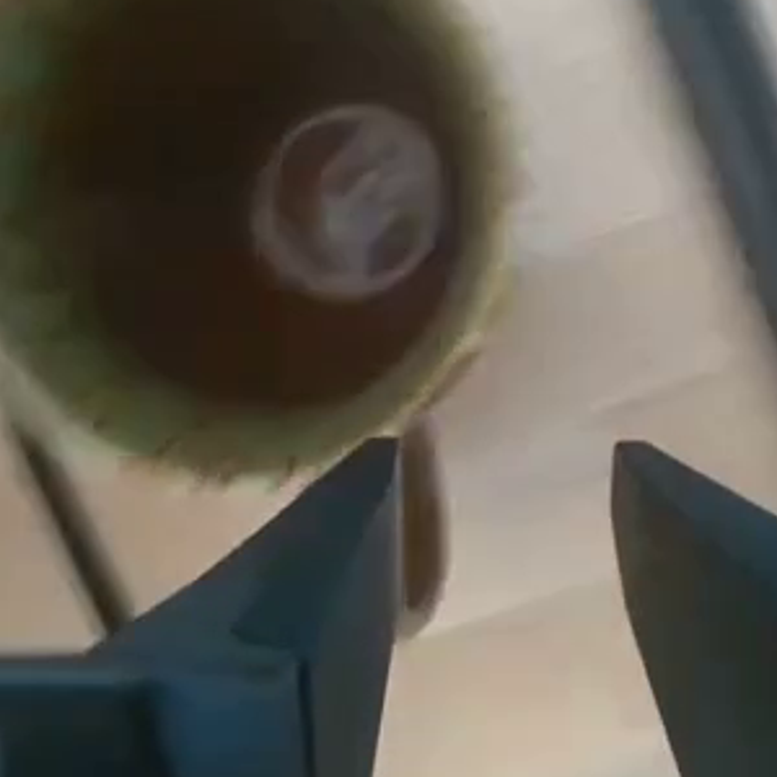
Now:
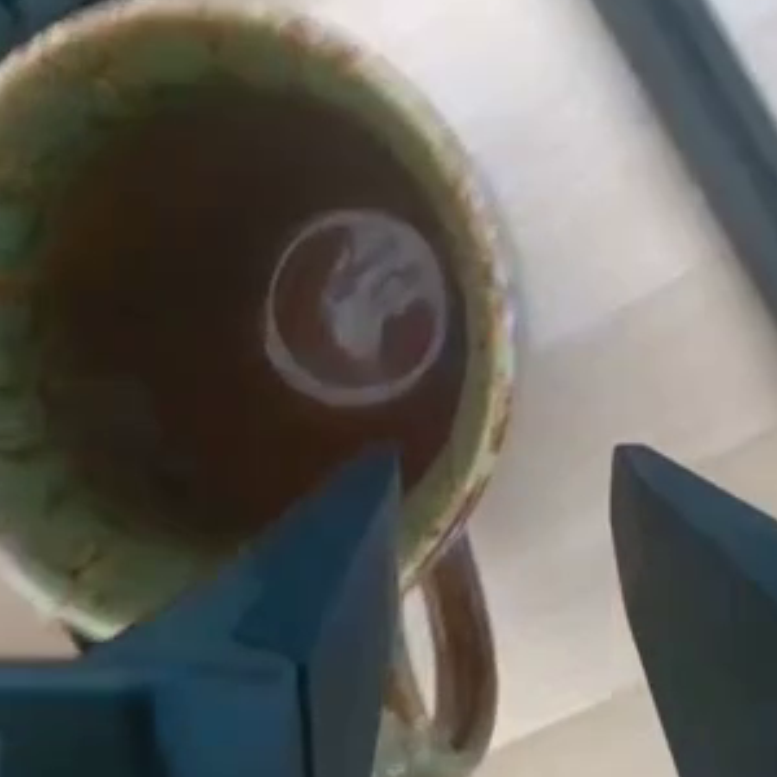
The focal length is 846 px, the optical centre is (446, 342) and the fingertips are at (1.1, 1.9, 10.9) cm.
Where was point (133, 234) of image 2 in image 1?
[151, 86]
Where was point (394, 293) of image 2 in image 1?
[389, 198]
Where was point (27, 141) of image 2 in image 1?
out of view
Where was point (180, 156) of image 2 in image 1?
[206, 16]
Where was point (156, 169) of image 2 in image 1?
[182, 25]
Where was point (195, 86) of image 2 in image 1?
out of view
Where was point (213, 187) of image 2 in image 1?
[232, 54]
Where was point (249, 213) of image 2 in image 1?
[261, 87]
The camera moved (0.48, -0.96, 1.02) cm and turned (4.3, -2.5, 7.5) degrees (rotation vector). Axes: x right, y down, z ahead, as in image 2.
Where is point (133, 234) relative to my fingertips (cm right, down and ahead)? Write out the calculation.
Match in image 1: (151, 86)
Lens distortion: small
Without the rotation = (151, 86) rotated by (-4.3, 2.5, -7.5) degrees = (171, 194)
Parallax in y = 194 − 234 = -40 px
Pixels from centre = 194 − 342 = -148 px
Depth = (focal length × move down − pixels from centre × move ahead) ÷ parallax = (846 × (-0.96) − (-148) × 1.02) ÷ (-40) = (-812.16 − (-150.96)) ÷ (-40) = -661.2 ÷ (-40) = 16.5 cm
Right of the camera = (x − centre x) × depth ÷ focal length = (133 − 446) × 16.5 ÷ 846 = -6.1 cm
Down from the camera = (y − centre y) × depth ÷ focal length = (234 − 342) × 16.5 ÷ 846 = -2.1 cm
Offset = (right, down, depth) − fingertips = (-6.1, -2.1, 16.5) − (1.1, 1.9, 10.9) = (-7.2, -4.0, 5.6) cm
Between the fingers? no
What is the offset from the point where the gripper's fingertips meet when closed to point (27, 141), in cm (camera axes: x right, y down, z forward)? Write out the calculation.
Match in image 1: out of view, so can't triangulate
Depth by eye ≈ 13.5 cm
Right of the camera = (x − centre x) × depth ÷ focal length = (27 − 446) × 13.5 ÷ 846 = -6.7 cm
Down from the camera = (y − centre y) × depth ÷ focal length = (141 − 342) × 13.5 ÷ 846 = -3.2 cm
Offset = (right, down, depth) − fingertips = (-6.7, -3.2, 13.5) − (1.1, 1.9, 10.9) = (-7.8, -5.1, 2.6) cm
Between the fingers? no
